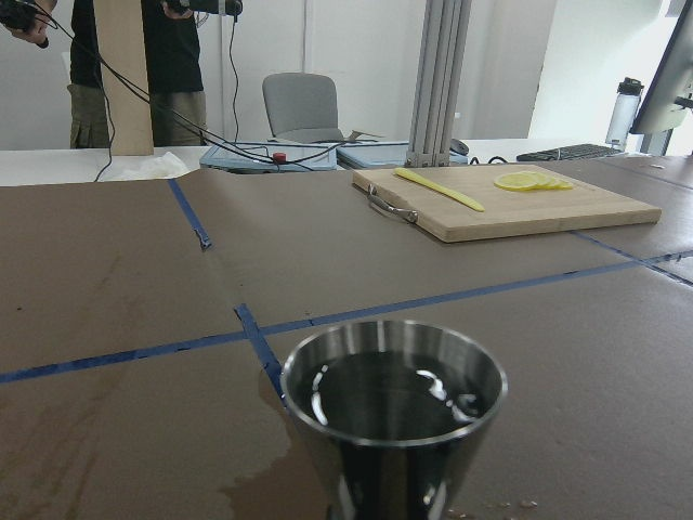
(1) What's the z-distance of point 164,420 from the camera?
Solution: That's 262 mm.
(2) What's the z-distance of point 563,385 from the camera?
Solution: That's 314 mm.
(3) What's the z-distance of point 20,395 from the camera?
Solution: That's 272 mm.
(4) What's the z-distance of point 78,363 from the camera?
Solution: That's 301 mm.
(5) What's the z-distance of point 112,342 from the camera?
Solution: That's 323 mm.
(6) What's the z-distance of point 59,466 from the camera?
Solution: That's 231 mm.
